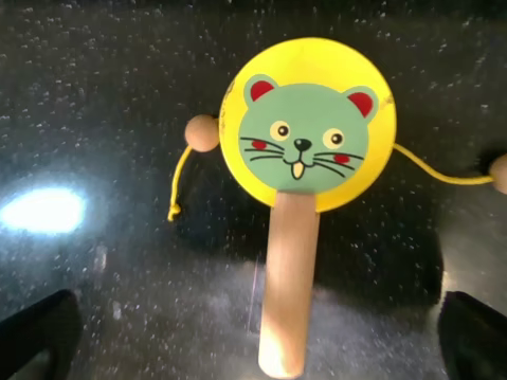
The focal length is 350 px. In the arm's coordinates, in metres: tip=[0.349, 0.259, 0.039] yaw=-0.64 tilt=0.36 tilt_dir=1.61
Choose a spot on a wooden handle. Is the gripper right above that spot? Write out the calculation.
Wooden handle: at (286, 286)
Going straight down, the gripper lands at: (252, 277)
Gap right in the image ≈ 0.013 m
Gap up in the image ≈ 0.008 m (measured in the arm's xy plane; from this camera angle, the point appears below the landing spot)
Image right, in the arm's axes = (cos(yaw), sin(yaw)) = (cos(-0.64), sin(-0.64)) = (0.802, -0.597)
Image up, in the arm's axes = (-sin(yaw), cos(yaw)) = (0.597, 0.802)
Move = gap right * image right + gap up * image up = 0.013 * (0.802, -0.597) + 0.008 * (0.597, 0.802) = (0.015, -0.001) m
Target = tip + move = (0.349, 0.259) + (0.015, -0.001) = (0.364, 0.258) m
Distance to move = sqrt(0.015^2 + (-0.001)^2) = 0.015 m
Lined up (within 0.02 m)? 0.015 < 0.02, so yes
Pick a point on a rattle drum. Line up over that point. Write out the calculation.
Rattle drum: at (304, 126)
Going straight down, the gripper lands at: (252, 277)
Gap right in the image ≈ 0.015 m
Gap up in the image ≈ 0.052 m
Image right, in the arm's axes = (cos(yaw), sin(yaw)) = (cos(-0.64), sin(-0.64)) = (0.802, -0.597)
Image up, in the arm's axes = (-sin(yaw), cos(yaw)) = (0.597, 0.802)
Move = gap right * image right + gap up * image up = 0.015 * (0.802, -0.597) + 0.052 * (0.597, 0.802) = (0.043, 0.033) m
Target = tip + move = (0.349, 0.259) + (0.043, 0.033) = (0.392, 0.292) m
Distance to move = sqrt(0.043^2 + 0.033^2) = 0.054 m
Already lined up (within 0.02 m)? 0.054 >= 0.02, so no
